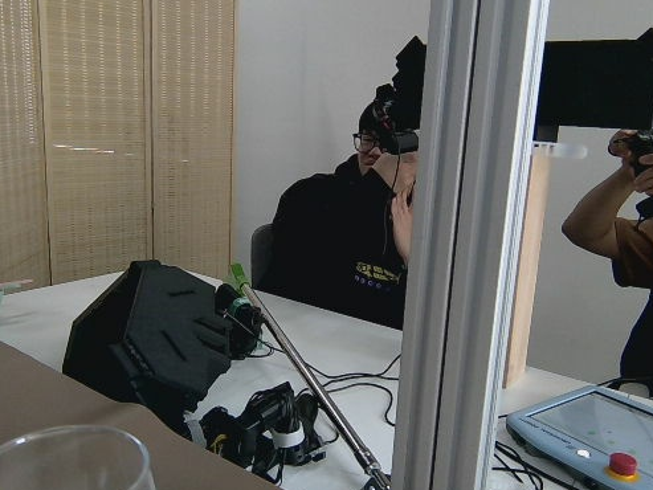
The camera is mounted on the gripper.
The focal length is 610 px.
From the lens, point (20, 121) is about 1.85 m away.
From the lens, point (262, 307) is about 1.11 m away.
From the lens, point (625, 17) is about 1.91 m away.
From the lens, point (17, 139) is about 1.83 m away.
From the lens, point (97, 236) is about 2.17 m away.
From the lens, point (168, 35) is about 2.25 m away.
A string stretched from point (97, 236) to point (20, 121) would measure 0.49 m.
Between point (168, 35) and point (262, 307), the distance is 1.52 m.
